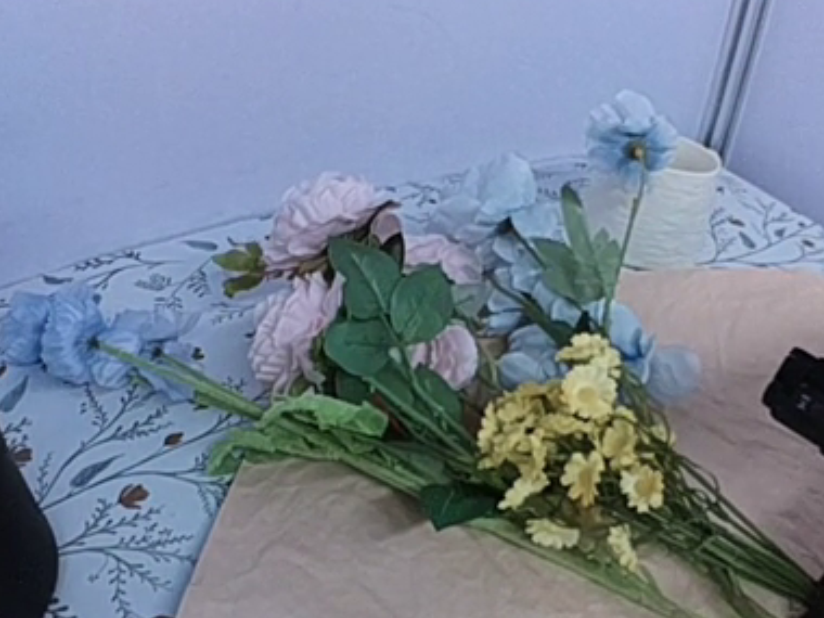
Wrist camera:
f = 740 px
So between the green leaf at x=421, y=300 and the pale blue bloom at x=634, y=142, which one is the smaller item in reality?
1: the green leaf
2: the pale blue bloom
1

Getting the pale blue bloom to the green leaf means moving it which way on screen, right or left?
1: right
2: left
2

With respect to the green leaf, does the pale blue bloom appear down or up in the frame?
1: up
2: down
1

